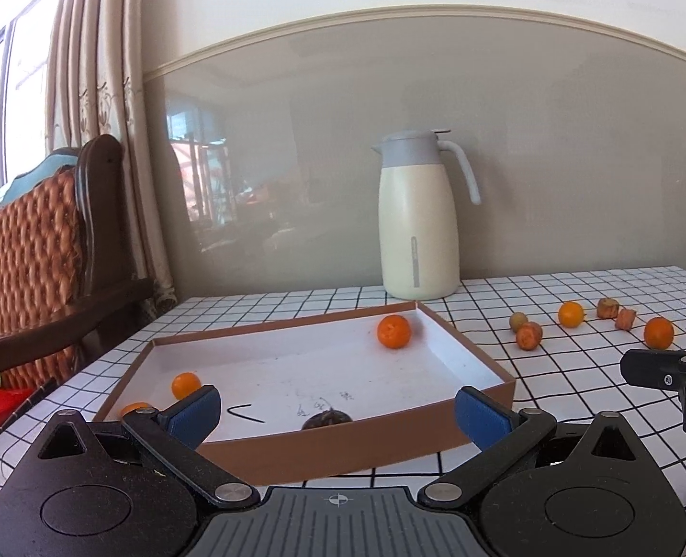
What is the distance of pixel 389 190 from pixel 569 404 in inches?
15.89

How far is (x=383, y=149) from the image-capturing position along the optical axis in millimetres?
552

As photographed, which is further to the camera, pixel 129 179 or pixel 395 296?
pixel 129 179

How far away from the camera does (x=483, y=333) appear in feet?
1.379

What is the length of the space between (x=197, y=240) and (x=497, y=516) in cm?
79.1

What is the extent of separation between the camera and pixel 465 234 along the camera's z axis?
2.176 ft

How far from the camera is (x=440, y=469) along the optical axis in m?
0.216

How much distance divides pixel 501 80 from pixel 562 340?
1.686 feet

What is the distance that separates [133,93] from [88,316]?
19.65 inches

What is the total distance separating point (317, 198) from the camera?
2.267ft

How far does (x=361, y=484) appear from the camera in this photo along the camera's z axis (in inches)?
8.27

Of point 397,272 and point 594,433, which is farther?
point 397,272

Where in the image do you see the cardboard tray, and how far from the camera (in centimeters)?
(464,343), 31.4 centimeters

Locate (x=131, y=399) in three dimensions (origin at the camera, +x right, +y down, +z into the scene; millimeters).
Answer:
(-207, 115, 291)

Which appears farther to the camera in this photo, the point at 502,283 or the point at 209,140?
the point at 209,140

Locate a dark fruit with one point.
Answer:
(327, 421)

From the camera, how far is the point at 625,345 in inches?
12.71

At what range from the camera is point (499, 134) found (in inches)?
23.94

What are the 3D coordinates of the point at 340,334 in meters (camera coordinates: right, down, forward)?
(-0.003, 0.065, 0.417)
